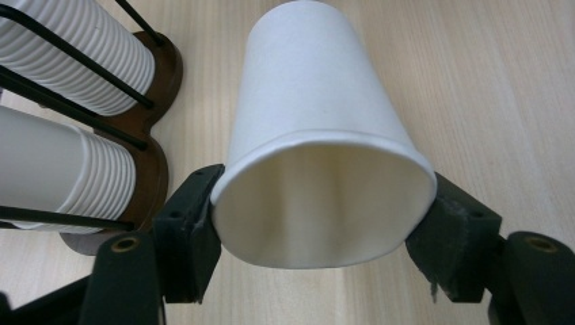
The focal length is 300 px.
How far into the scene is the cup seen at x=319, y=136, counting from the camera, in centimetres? 6.0 cm.
